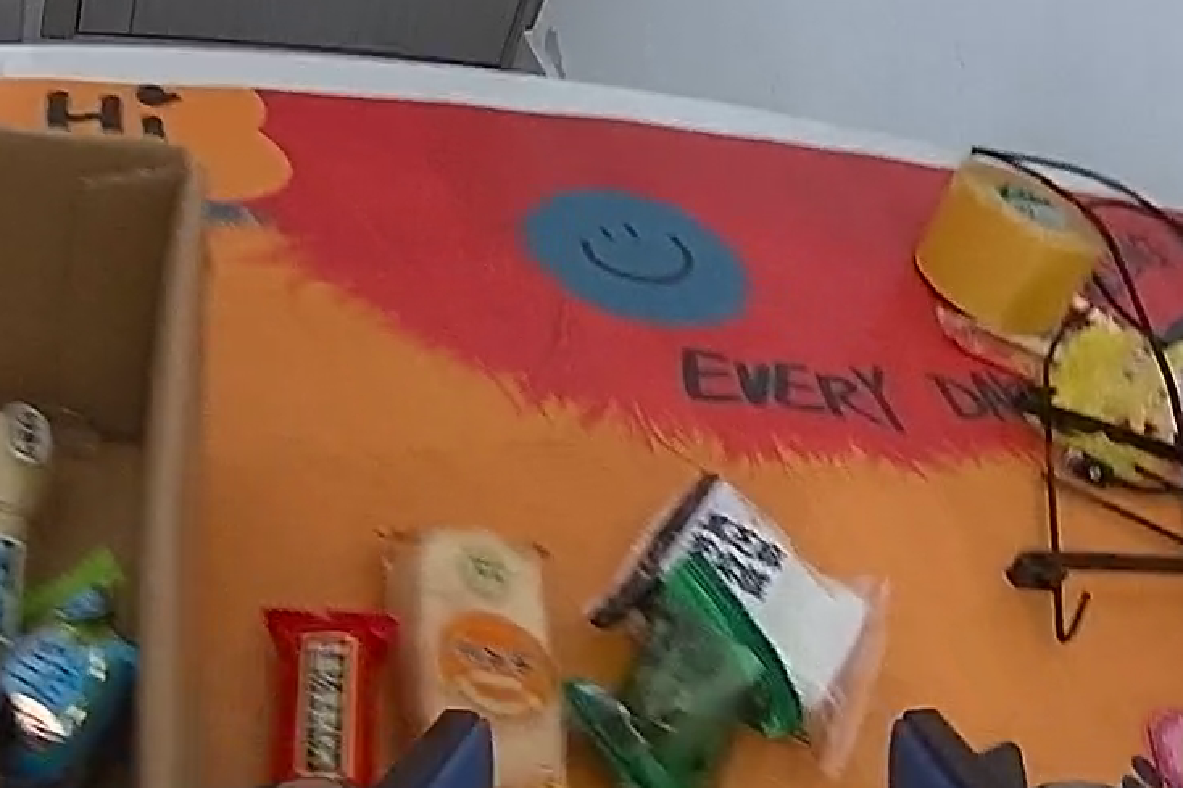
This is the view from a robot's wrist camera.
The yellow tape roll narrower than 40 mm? No
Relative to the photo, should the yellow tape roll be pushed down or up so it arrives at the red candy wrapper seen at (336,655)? Down
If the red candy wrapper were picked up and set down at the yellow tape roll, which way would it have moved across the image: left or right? Right
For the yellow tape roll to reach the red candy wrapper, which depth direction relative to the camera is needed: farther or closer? Closer
